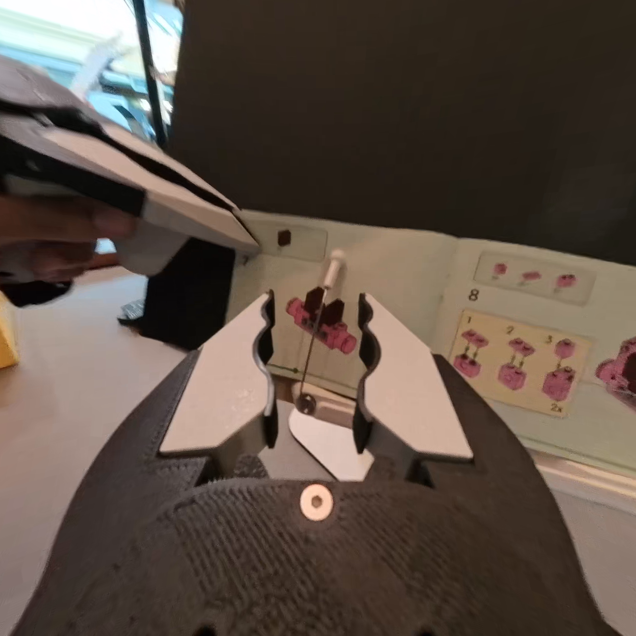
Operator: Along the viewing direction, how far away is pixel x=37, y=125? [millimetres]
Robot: Depth: 110 mm.
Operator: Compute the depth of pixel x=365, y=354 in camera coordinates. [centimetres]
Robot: 10.9 cm, roughly.
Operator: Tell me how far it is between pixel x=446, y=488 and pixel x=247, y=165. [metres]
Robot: Close to 0.192 m.
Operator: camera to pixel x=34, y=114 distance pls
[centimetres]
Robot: 11.3 cm.
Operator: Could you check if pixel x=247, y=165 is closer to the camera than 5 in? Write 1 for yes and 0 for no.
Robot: 0
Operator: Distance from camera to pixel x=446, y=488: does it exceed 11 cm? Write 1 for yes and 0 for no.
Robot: 0
